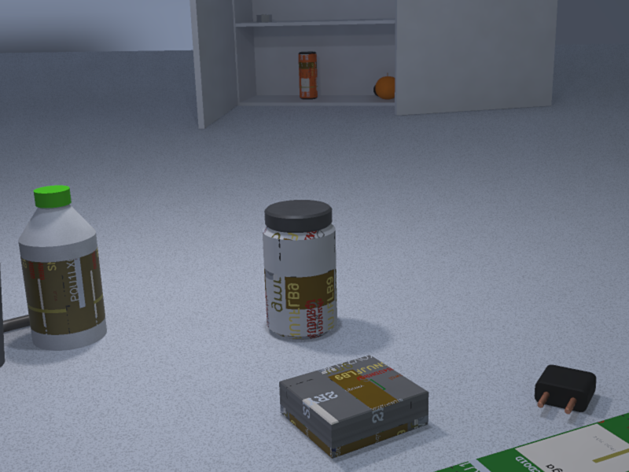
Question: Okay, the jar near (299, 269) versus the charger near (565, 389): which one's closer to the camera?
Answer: The charger

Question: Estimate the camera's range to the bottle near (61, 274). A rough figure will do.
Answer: 26 inches

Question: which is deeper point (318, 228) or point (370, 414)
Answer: Point (318, 228)

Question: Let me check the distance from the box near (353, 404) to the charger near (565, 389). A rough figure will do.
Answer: 6 inches

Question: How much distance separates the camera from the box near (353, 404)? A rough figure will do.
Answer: 21 inches

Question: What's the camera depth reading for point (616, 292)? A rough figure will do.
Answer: 31 inches

